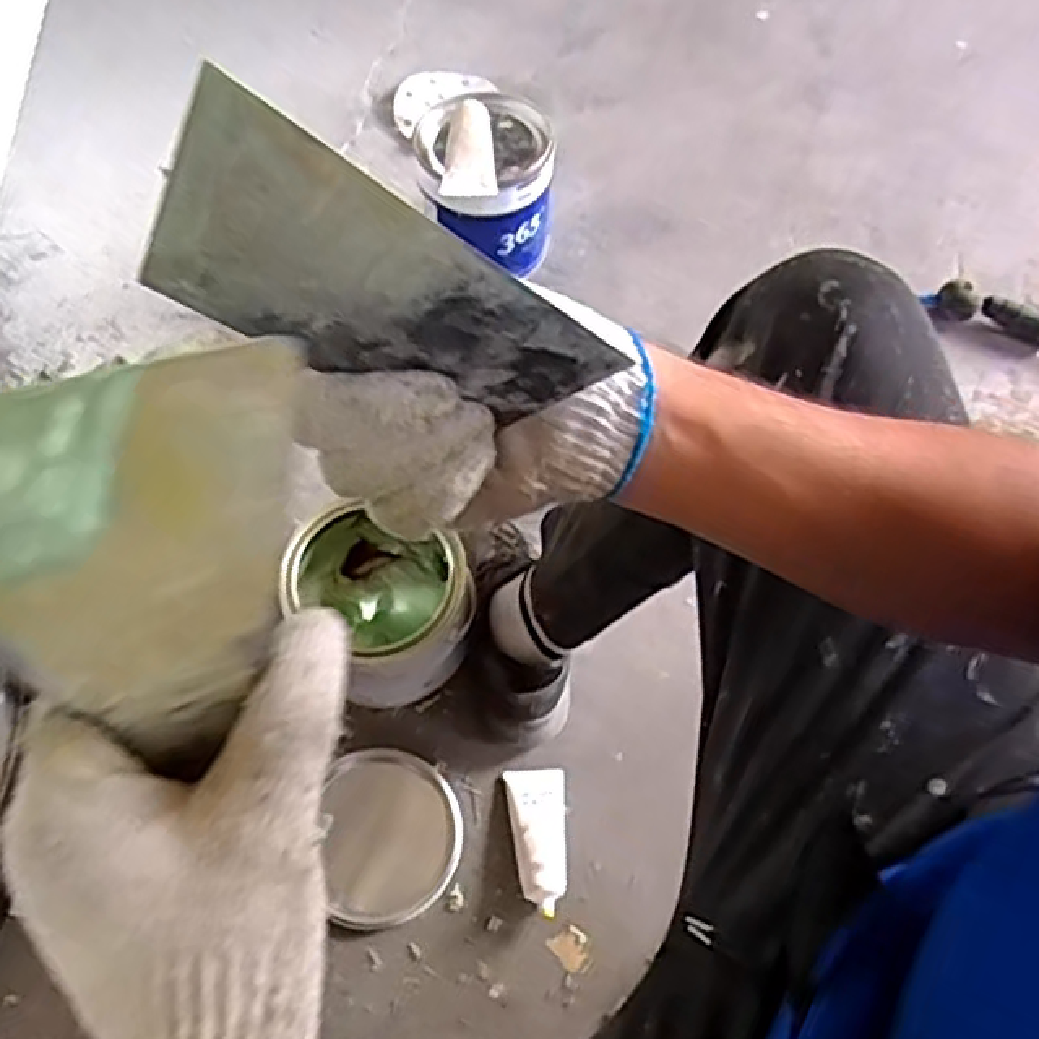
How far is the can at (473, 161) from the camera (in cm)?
105.6
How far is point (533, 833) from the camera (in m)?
0.801
